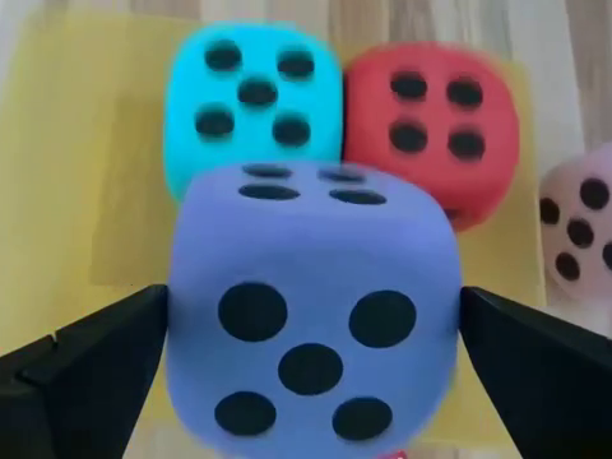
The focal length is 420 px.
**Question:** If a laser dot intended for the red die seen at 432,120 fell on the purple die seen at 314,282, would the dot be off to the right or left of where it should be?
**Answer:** Left

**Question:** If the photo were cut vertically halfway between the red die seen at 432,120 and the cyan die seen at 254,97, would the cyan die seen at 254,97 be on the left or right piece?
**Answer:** Left

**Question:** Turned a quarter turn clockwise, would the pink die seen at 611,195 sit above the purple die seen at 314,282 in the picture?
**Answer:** No

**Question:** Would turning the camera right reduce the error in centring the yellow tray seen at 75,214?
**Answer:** No

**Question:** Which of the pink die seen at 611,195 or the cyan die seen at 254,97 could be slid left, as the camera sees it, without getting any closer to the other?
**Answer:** The cyan die

